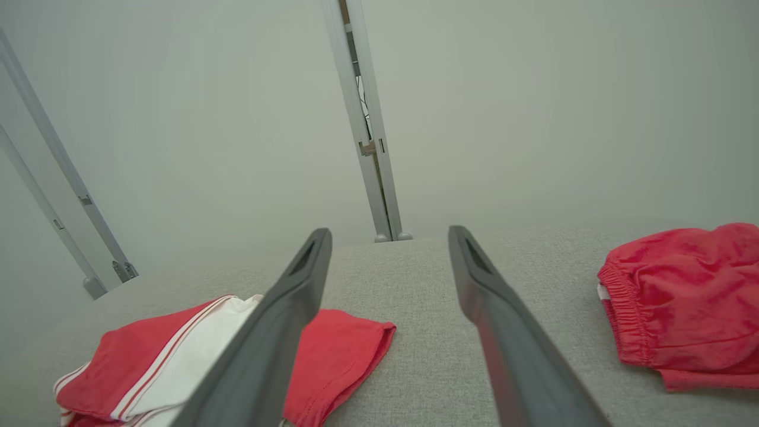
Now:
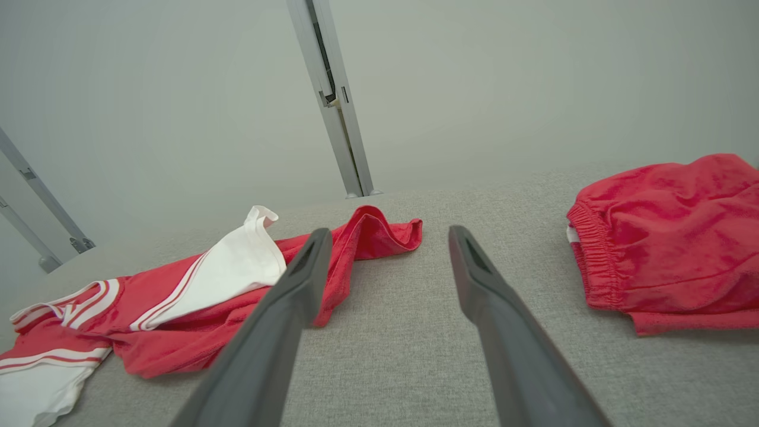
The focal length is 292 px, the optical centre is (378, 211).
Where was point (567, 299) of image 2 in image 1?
[600, 354]
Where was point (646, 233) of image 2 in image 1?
[672, 297]
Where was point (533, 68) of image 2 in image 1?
[558, 127]
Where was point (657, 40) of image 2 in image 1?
[679, 104]
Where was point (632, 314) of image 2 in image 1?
[661, 371]
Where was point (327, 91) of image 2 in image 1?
[365, 141]
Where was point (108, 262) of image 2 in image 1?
[161, 290]
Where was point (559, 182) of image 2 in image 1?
[588, 239]
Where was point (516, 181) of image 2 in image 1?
[546, 235]
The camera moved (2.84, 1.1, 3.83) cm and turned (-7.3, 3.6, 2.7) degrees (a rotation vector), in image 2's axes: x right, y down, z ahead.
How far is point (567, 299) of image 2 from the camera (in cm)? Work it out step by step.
Same point in image 1: (600, 354)
Lens distortion: small
Corrected for the turn = (600, 354) rotated by (7.3, -3.6, -2.7) degrees = (568, 296)
Parallax in y = 296 - 299 = -3 px, too small to triangulate
Estimated depth ≈ 22.2 cm
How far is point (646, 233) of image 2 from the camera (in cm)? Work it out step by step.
Same point in image 1: (672, 297)
Lens distortion: too large to triangulate
Estimated depth ≈ 19.3 cm
